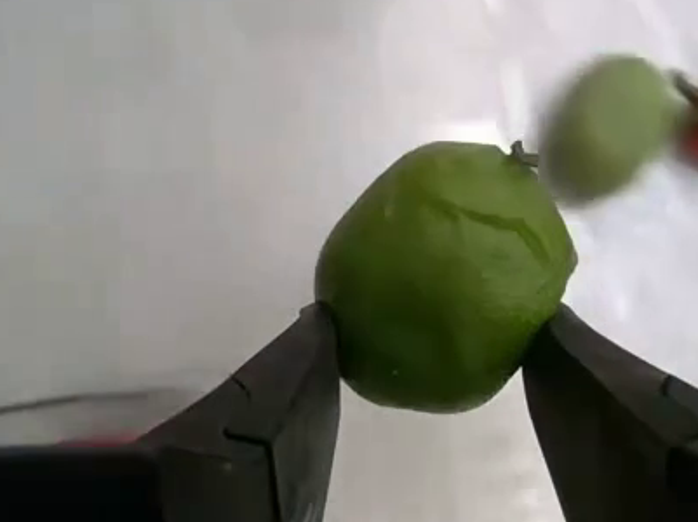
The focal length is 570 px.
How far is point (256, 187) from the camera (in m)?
0.258
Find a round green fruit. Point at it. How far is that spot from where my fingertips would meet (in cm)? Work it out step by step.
Where the fingertips would meet: pixel (433, 333), depth ≈ 10.9 cm
Round green fruit: pixel (444, 274), depth ≈ 9.2 cm
Ahead = object depth - fingertip depth = 9.2 - 10.9 = -1.7 cm
Right of the fingertips ≈ 0.0 cm
Down from the fingertips ≈ -1.3 cm
Total distance = √(ahead² + right² + down²) = √((-1.7)² + 0.0² + (-1.3)²) = 2.1 cm
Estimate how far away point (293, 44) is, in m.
0.262
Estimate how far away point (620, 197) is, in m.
0.252
